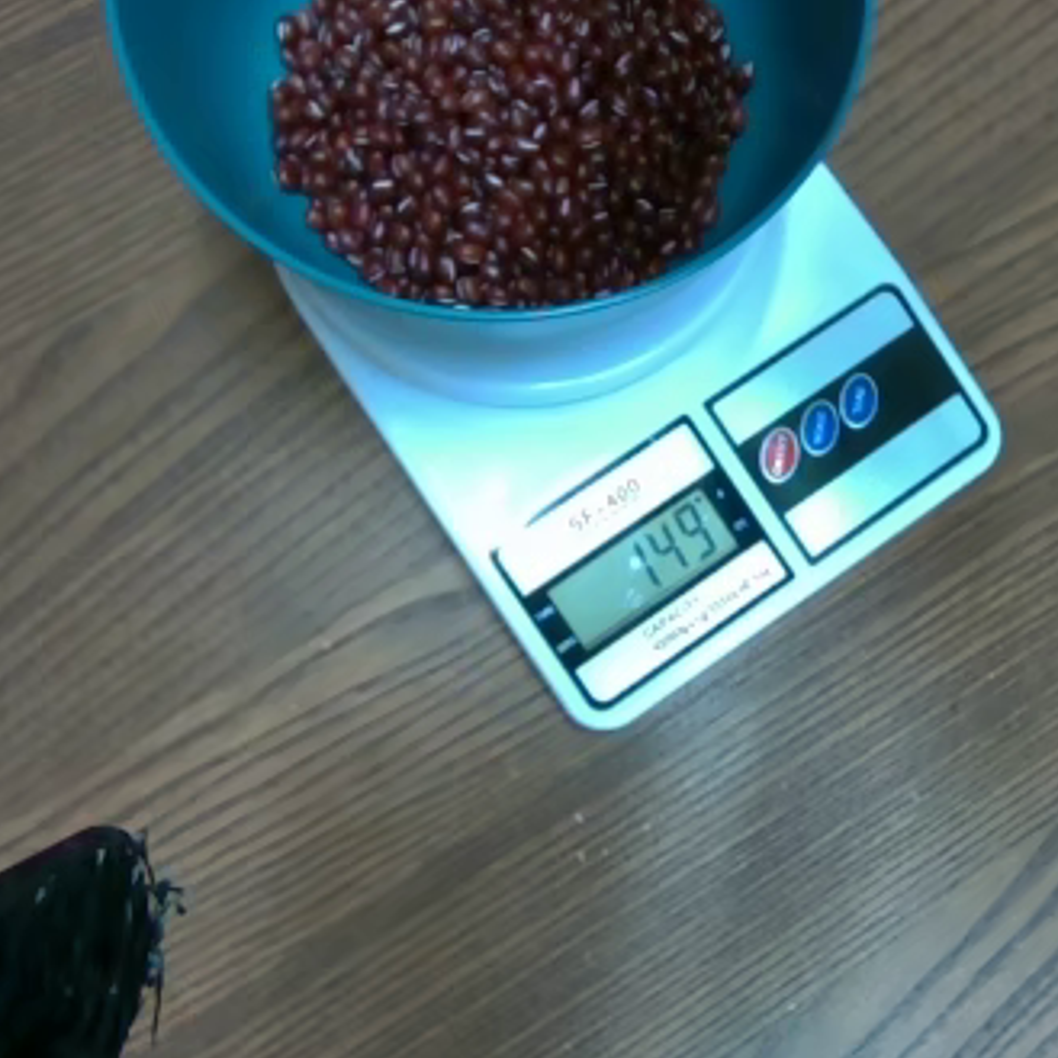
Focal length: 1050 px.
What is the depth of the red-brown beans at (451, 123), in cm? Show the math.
True span ~ 12.4 cm
Opposite edges: (271, 123), (744, 123)
Span in the image = 744 - 271 = 473 px
Distance from the camera = focal length * true span / span in the image = 1050 * 12.4 / 473 = 27.5 cm
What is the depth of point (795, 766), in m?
0.303
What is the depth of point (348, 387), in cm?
31.1
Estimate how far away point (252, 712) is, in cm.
29.5
